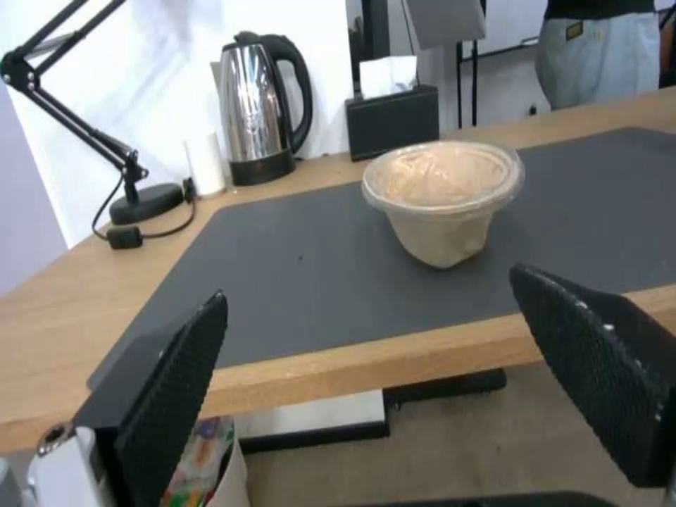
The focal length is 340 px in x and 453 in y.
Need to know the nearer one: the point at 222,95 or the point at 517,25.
point at 222,95
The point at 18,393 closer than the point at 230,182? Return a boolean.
true
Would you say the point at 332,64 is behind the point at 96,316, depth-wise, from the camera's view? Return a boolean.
true
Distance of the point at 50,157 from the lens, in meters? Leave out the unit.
0.826
